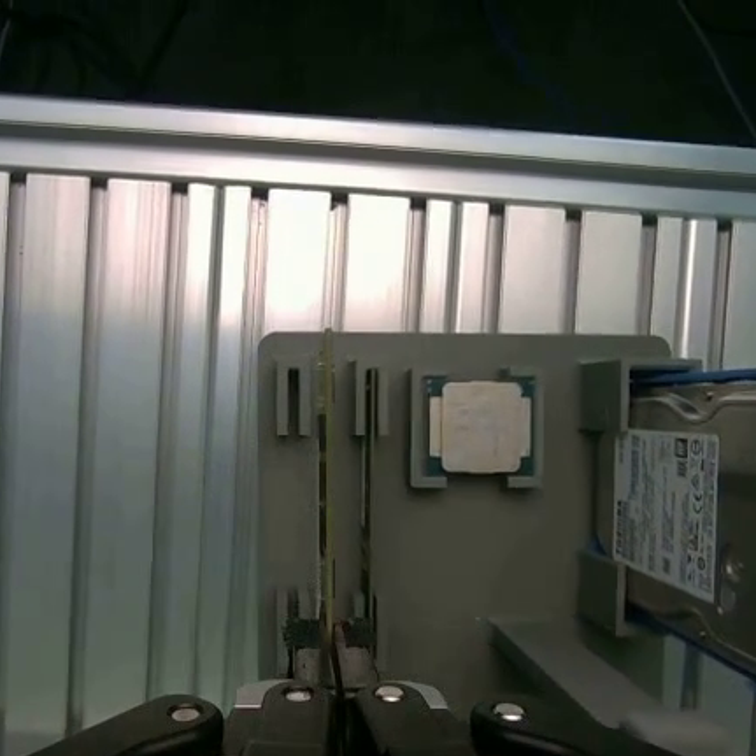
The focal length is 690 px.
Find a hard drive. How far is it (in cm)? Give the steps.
Position in the image: (723, 492)
Edges: (721, 382), (727, 659)
Size in the image = sqrt((727 - 721)^2 + (659 - 382)^2) = 277 px
Actual size: about 10.0 cm
Depth = focal length * actual size / size in the image = 690 * 10.0 / 277 = 24.9 cm
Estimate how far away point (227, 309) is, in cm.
34.4
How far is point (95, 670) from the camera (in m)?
0.345
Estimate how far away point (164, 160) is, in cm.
34.1
